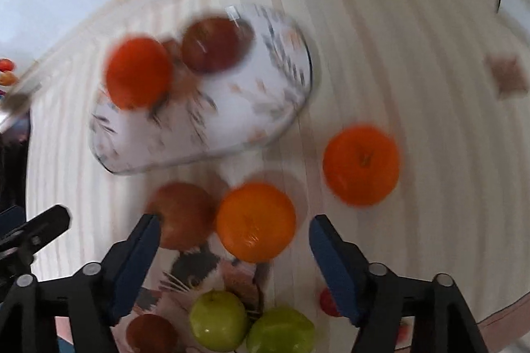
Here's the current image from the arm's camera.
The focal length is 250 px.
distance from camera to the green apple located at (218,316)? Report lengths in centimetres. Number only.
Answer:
17.5
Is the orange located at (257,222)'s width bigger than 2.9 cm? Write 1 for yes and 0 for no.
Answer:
1
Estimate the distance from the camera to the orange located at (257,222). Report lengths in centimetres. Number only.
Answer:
17.7
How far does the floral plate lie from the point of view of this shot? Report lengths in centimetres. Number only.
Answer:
24.4
